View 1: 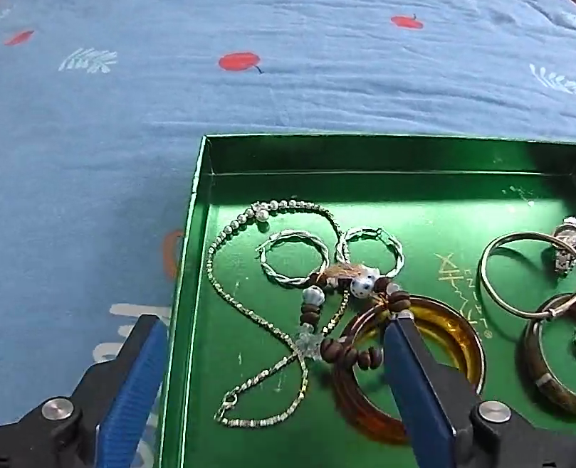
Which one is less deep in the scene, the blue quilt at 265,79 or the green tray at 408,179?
The green tray.
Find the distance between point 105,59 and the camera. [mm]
440 millimeters.
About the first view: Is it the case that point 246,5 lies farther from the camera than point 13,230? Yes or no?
Yes.
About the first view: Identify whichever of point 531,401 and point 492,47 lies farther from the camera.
Point 492,47.
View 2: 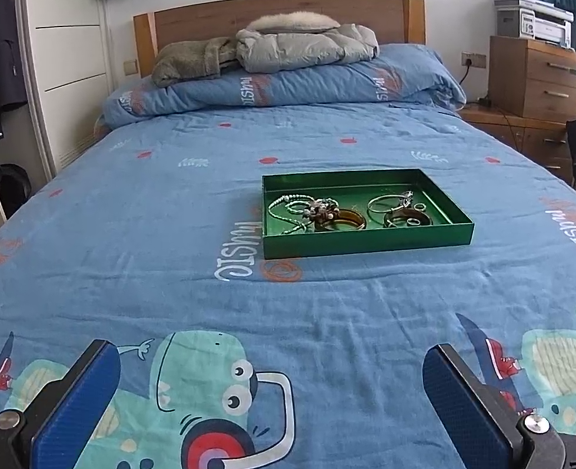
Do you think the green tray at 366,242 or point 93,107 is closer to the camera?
The green tray at 366,242.
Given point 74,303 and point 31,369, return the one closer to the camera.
Point 31,369.
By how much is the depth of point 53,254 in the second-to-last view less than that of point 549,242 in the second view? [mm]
211 millimeters.
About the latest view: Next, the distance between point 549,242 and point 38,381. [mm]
724 millimeters.
